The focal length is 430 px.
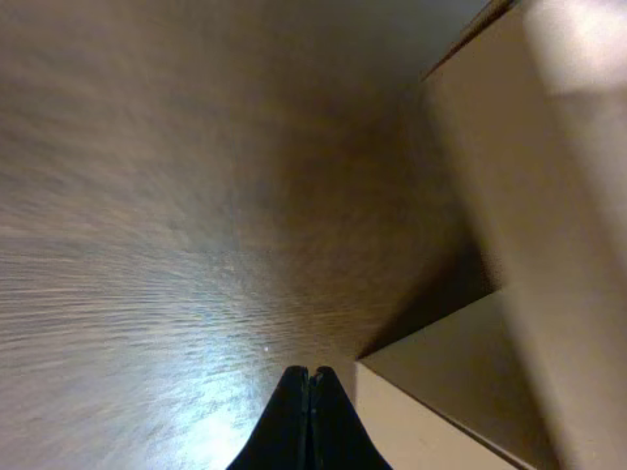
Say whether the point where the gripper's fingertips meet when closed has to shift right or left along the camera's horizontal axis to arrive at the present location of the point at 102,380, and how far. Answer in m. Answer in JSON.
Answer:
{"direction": "left", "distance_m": 0.061}

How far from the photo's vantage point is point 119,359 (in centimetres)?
12.5

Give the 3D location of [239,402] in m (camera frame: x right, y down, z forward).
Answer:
(-0.027, 0.062, 0.155)

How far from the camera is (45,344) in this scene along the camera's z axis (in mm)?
111

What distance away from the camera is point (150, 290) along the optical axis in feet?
0.412

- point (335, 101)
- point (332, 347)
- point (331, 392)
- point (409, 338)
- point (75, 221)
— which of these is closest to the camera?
point (331, 392)

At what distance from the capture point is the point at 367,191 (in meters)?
0.170

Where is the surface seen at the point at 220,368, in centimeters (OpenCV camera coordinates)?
(-3.2, 4.6, 14.7)

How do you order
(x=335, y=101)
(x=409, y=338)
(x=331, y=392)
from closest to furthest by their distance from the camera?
(x=331, y=392) < (x=335, y=101) < (x=409, y=338)

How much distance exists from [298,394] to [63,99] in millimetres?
88

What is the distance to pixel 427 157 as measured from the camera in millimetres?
187

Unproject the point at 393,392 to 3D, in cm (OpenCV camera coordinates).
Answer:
(3.1, 6.2, 16.5)

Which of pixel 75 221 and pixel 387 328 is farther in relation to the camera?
pixel 387 328

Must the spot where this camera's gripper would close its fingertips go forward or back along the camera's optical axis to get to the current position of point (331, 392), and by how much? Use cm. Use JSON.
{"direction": "back", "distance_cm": 1.7}

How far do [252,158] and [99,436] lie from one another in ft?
0.317

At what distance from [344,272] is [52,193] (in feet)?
0.346

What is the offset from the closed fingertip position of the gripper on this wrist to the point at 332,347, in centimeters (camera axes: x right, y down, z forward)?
(0.9, 1.3, 8.3)

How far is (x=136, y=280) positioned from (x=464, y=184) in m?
0.157

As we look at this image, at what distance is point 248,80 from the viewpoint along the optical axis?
12.9cm

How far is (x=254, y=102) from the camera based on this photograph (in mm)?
132

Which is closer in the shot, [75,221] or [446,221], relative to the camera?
[75,221]

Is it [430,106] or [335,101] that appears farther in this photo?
[430,106]

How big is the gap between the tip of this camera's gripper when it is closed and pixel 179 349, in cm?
5.8

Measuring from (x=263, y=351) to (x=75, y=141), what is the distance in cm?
9.4

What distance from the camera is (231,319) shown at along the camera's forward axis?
0.145 meters

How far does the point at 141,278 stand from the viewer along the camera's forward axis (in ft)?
0.404
